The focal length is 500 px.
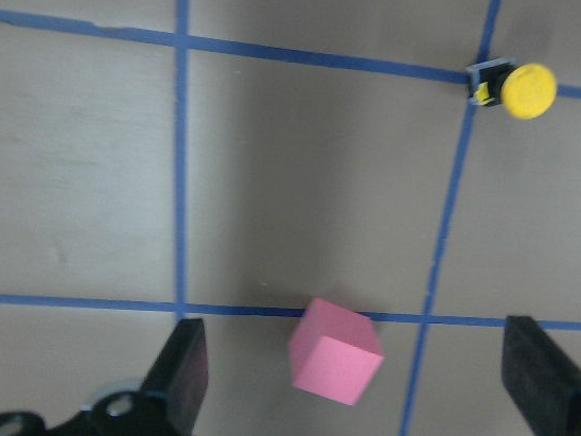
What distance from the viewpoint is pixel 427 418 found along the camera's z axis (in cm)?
52.2

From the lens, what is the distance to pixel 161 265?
49.2 centimetres

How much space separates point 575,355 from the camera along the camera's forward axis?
48.9cm

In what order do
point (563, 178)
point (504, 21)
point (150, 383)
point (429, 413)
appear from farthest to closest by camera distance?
point (429, 413) → point (563, 178) → point (504, 21) → point (150, 383)

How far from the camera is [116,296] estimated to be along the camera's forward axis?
506 millimetres

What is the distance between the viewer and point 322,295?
49.0 centimetres

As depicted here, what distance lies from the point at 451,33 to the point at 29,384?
1.792ft

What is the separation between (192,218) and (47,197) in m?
0.14

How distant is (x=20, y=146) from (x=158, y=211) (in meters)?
0.14

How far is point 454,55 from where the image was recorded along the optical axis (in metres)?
0.41

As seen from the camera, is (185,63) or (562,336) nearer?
(185,63)

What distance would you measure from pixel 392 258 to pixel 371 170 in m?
0.09

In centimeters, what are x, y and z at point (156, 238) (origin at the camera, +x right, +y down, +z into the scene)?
(-12.8, 1.9, 48.4)

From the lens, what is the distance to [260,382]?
20.67 inches

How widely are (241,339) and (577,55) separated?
40.7 centimetres

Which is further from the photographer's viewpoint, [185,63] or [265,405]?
[265,405]

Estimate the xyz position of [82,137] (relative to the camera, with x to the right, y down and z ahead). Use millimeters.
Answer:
(-188, -73, 458)

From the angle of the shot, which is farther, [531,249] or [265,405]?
[265,405]

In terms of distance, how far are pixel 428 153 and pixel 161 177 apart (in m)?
0.24

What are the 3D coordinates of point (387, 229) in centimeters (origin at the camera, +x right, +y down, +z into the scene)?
(9.2, 1.1, 46.4)

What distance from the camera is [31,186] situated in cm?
47.5

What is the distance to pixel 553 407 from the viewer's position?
0.11 metres

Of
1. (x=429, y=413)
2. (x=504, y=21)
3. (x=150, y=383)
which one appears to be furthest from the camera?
(x=429, y=413)
